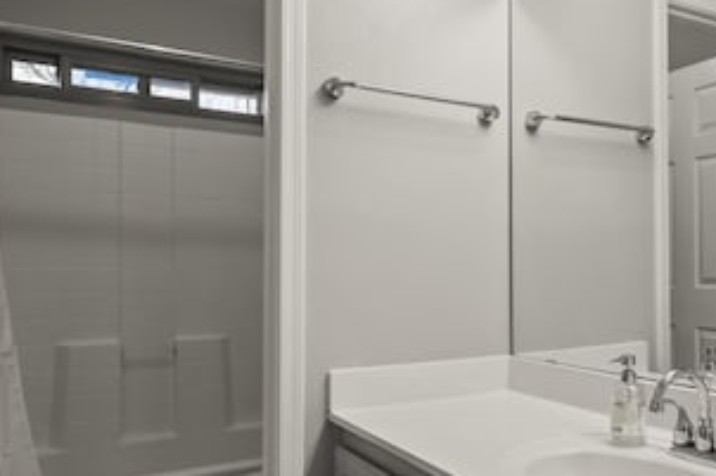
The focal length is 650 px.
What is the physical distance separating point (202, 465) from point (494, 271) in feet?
5.43

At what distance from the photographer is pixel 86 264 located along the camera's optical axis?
2.78 meters

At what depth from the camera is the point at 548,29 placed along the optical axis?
5.81 feet

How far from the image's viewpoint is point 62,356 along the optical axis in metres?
2.71

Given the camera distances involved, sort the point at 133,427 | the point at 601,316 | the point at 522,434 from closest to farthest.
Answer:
1. the point at 522,434
2. the point at 601,316
3. the point at 133,427

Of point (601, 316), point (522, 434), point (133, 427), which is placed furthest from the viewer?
point (133, 427)

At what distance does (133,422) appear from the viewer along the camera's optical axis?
9.07 feet

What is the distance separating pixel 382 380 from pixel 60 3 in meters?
2.20

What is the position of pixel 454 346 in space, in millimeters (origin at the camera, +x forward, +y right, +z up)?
(1740, 271, -299)

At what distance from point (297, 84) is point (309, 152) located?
159mm

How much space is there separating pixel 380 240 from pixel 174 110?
1.63 m

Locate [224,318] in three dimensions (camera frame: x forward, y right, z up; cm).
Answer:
(296, -56, -36)

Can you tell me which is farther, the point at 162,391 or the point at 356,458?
the point at 162,391

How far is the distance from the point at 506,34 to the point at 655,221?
72 centimetres

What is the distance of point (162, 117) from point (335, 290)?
1652 millimetres

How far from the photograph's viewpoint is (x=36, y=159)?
2732mm

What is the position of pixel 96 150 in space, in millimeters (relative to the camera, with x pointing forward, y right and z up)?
(2817, -998, 334)

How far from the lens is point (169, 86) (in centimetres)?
299

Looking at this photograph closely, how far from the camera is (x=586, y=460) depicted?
1.20 metres

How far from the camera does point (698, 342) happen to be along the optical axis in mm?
1318

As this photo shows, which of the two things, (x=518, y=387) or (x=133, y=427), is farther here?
(x=133, y=427)

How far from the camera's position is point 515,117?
6.02 feet

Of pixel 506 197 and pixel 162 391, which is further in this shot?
pixel 162 391
